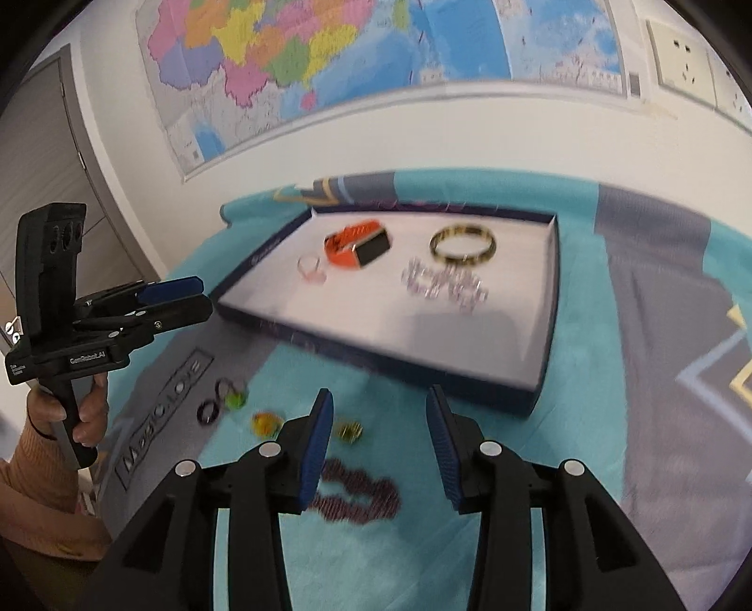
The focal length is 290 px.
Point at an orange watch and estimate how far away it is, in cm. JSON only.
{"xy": [361, 242], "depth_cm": 25.3}
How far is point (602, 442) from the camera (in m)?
0.108
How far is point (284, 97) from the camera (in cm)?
32.1
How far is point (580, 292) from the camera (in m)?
0.182
